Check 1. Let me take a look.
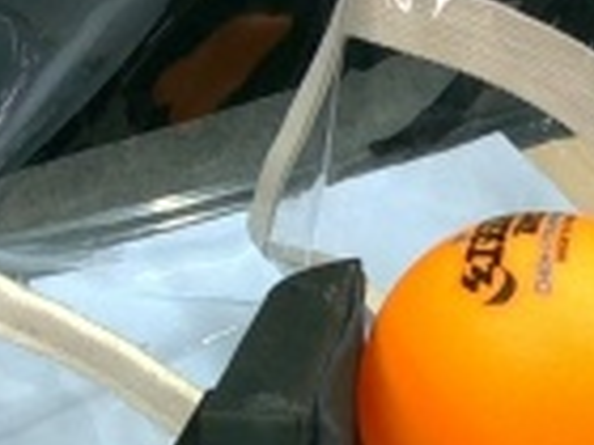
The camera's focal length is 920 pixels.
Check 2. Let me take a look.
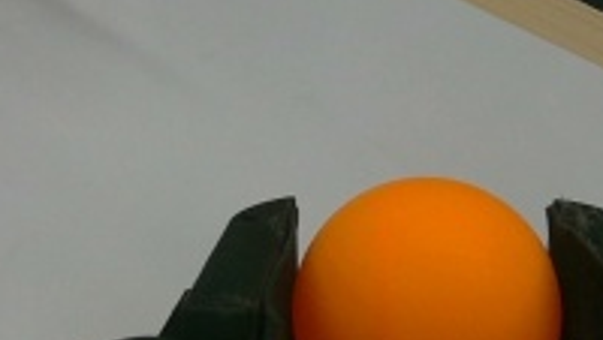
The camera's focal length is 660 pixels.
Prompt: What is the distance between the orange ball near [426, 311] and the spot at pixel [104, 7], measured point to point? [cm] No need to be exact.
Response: 32 centimeters

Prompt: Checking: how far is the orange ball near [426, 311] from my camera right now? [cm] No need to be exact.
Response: 8 centimeters

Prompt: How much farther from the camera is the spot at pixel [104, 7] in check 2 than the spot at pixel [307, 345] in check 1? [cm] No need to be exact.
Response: 27 centimeters

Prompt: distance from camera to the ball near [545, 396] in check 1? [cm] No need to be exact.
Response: 8 centimeters

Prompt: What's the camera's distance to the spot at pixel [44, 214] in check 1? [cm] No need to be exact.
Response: 30 centimeters

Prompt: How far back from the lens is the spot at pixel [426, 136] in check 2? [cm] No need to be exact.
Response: 30 centimeters

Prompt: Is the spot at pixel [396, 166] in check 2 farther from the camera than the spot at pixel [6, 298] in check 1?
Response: yes

